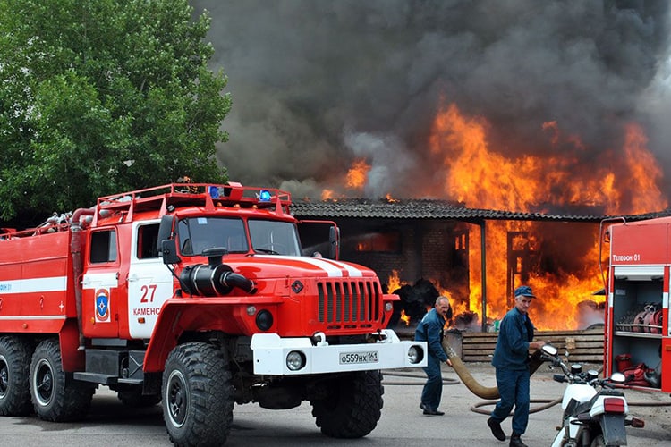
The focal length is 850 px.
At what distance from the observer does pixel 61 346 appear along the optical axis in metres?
11.0

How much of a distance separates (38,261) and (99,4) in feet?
34.2

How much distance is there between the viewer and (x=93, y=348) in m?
11.0

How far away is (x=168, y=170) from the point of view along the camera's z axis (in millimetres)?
21250

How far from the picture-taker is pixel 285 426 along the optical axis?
35.4 ft

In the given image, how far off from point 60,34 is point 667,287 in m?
15.5

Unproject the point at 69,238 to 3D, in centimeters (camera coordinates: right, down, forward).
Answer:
(-351, 19, 1120)

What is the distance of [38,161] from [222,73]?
5.69m

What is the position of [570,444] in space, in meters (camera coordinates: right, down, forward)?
(2.01, 1.90, 7.26)

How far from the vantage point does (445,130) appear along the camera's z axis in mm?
30922

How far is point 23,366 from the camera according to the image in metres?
12.0

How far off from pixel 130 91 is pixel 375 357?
13.3 m

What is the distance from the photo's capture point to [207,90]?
70.7ft

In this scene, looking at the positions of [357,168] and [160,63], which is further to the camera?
[357,168]

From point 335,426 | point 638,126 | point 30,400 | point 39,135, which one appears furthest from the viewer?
point 638,126

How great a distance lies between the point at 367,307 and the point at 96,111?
37.4ft

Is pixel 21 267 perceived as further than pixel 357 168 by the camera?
No

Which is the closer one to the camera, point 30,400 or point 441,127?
point 30,400

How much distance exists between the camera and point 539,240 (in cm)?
2727

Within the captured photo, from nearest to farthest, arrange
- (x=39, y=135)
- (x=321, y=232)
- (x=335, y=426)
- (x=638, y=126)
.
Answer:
(x=335, y=426)
(x=39, y=135)
(x=321, y=232)
(x=638, y=126)

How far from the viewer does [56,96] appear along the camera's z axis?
17891mm

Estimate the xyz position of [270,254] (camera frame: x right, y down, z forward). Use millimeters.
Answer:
(-745, 354, 9734)

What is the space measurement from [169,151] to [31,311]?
933 centimetres
